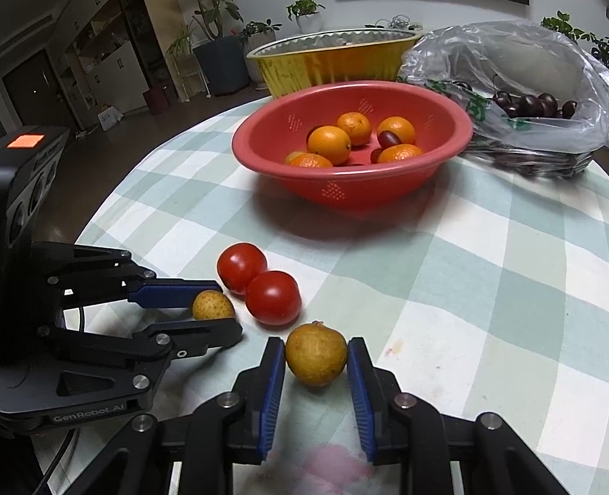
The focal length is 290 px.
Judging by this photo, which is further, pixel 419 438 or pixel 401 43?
pixel 401 43

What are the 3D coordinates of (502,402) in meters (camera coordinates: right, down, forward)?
(0.100, 0.076, 0.106)

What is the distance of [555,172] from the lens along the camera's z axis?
7.96 inches

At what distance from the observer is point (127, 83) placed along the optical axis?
2.62m

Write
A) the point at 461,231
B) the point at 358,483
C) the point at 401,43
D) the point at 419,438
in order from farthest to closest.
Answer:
1. the point at 401,43
2. the point at 461,231
3. the point at 358,483
4. the point at 419,438

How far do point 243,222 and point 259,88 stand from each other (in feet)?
7.39

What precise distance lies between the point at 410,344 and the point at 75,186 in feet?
9.06

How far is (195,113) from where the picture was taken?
6.831 ft

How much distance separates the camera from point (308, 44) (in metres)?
0.42

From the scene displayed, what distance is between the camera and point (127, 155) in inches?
74.36

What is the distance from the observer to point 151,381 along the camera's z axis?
101 mm

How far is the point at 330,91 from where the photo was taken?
0.28 meters

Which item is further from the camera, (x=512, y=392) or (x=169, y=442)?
(x=512, y=392)

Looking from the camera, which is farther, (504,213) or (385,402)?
(504,213)

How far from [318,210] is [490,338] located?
154mm

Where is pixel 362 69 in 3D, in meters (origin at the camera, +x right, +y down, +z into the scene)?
(0.062, -0.202, 0.279)

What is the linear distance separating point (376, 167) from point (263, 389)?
126 millimetres

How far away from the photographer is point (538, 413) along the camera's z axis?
0.309 ft

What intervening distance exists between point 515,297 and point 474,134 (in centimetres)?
15.6

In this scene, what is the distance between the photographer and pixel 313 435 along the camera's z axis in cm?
11.9

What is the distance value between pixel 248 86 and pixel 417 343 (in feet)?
8.53

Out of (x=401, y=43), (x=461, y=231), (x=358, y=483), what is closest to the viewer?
(x=358, y=483)

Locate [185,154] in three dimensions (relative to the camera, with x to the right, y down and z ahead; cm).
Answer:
(-16.6, -13.3, 36.8)
